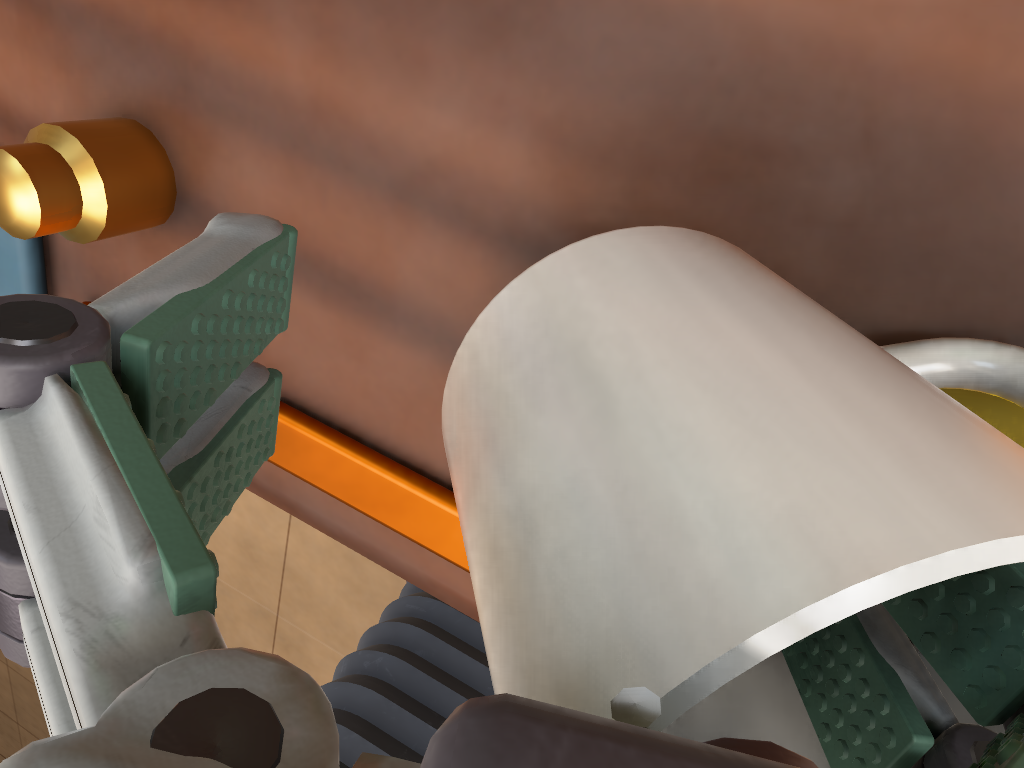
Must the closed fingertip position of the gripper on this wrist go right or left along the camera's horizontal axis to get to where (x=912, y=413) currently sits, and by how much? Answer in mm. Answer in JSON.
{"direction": "right", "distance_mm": 40}

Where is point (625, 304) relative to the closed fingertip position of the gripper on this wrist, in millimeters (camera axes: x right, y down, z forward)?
(9, -22, -20)

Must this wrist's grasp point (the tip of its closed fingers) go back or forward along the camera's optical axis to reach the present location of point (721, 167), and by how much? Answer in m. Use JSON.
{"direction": "forward", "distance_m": 0.025}

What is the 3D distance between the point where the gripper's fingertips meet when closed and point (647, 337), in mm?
35

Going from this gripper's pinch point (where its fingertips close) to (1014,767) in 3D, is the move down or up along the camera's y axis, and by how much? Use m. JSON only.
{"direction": "down", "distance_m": 0.026}

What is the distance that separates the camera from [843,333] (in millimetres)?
107

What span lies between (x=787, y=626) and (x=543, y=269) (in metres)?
0.087

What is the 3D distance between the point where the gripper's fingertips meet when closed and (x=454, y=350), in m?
0.082

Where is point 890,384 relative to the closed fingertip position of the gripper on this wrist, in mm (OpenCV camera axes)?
(40, -9, -44)

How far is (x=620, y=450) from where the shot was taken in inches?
3.61

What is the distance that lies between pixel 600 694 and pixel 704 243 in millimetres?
91

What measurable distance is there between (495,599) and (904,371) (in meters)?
0.067

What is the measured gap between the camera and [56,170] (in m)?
0.200

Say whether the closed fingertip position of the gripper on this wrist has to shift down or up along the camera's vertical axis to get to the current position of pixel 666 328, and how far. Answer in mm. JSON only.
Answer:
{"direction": "up", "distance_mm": 17}

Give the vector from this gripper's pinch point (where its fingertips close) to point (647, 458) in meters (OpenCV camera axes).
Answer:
(0.008, 0.001, -0.048)

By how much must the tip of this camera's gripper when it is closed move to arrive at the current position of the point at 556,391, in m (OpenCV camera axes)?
(-0.002, -0.008, -0.027)

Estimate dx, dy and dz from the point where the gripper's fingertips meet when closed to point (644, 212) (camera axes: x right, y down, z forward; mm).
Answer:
(23, -51, 36)

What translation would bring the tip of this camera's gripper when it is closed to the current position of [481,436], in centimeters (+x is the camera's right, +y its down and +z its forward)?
(-1.5, 0.0, -1.4)

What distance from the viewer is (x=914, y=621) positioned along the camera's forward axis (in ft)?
0.337

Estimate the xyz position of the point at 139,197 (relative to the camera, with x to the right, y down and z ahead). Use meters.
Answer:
(-0.117, -0.058, 0.219)
